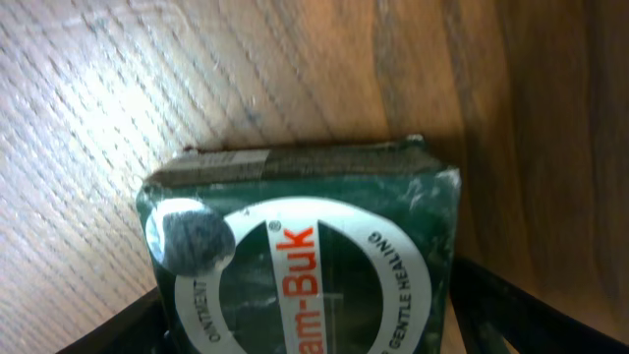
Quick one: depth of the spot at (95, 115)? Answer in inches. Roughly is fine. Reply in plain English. The z-distance from the camera to the spot at (95, 115) is 3 inches.
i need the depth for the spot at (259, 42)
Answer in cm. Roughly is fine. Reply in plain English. In camera coordinates, the spot at (259, 42) has a depth of 7 centimetres.
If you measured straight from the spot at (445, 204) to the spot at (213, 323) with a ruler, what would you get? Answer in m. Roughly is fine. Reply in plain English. Measured in 3D, the distance from the spot at (445, 204) to the spot at (213, 323) is 0.06 metres.
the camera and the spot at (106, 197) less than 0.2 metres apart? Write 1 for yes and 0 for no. 1
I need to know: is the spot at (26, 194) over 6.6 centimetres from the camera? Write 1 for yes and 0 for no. 1
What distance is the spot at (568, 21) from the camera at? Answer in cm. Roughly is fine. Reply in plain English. The distance from the camera to the spot at (568, 21) is 7 centimetres.
